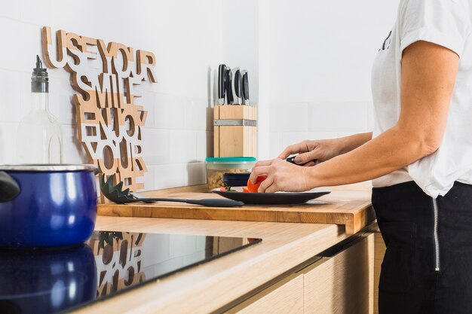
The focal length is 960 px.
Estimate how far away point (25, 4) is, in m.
1.98
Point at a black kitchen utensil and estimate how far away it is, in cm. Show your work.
Position in the image: (130, 197)
Opposite edges: (100, 188), (242, 205)
Size in the image = sqrt((242 - 100)^2 + (205 - 188)^2) = 143 px
Physical size: about 29.1 cm
Distance = focal length * physical size / size in the image = 960 * 29.1 / 143 = 195.4 cm
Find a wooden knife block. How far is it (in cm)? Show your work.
Position in the image: (235, 131)
Opposite edges: (234, 105), (236, 156)
Size in the image = sqrt((236 - 234)^2 + (156 - 105)^2) = 51 px
Physical size: about 14.1 cm
Distance = focal length * physical size / size in the image = 960 * 14.1 / 51 = 265.4 cm
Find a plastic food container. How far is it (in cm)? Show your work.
Position in the image: (225, 168)
Opposite edges: (206, 175), (255, 158)
Size in the image = sqrt((255 - 206)^2 + (175 - 158)^2) = 52 px
Physical size: about 13.4 cm
Distance = focal length * physical size / size in the image = 960 * 13.4 / 52 = 247.4 cm
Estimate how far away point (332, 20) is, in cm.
280.7
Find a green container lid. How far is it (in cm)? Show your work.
Position in the image: (231, 160)
Opposite edges: (205, 160), (256, 160)
Size in the image = 256 - 205 = 51 px
Physical size: about 13.3 cm
Distance = focal length * physical size / size in the image = 960 * 13.3 / 51 = 250.4 cm
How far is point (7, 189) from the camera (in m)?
1.48
